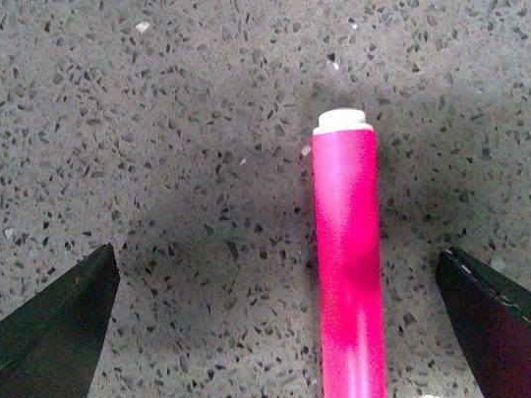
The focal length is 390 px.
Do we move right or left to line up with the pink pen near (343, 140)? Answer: right
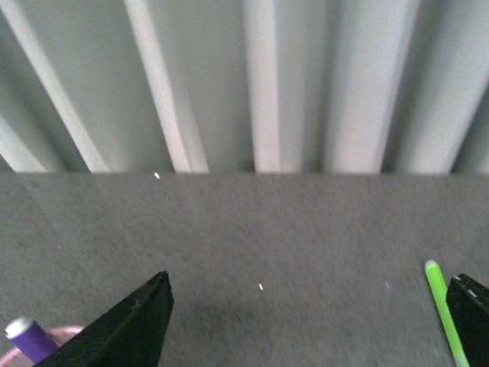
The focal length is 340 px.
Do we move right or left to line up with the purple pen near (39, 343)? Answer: left
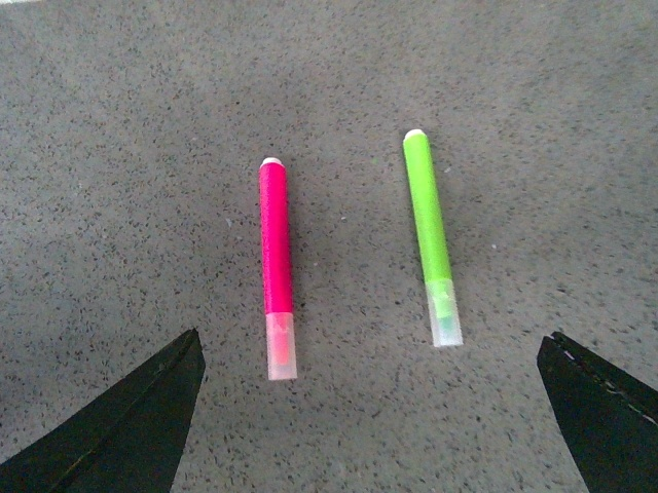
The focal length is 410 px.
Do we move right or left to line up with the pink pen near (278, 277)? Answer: left
